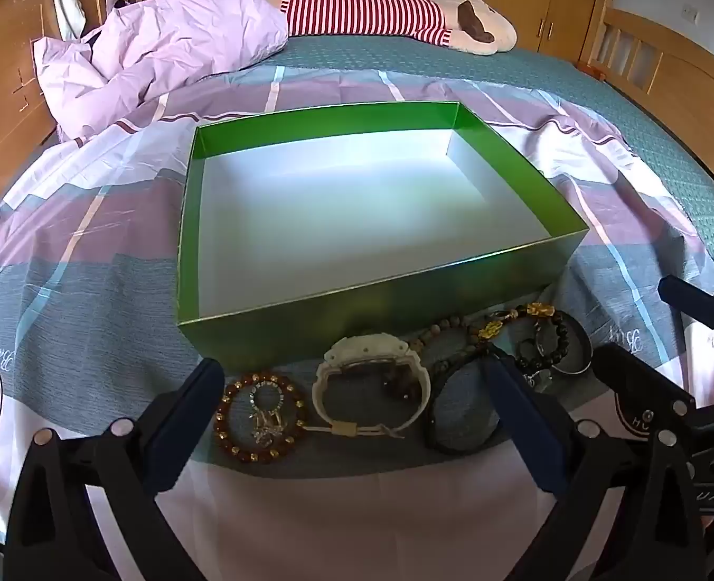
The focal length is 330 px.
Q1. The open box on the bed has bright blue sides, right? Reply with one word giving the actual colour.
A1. Green

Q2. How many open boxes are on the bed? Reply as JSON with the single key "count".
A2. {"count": 1}

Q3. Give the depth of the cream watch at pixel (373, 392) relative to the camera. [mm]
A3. 196

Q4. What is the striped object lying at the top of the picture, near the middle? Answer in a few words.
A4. a stuffed toy

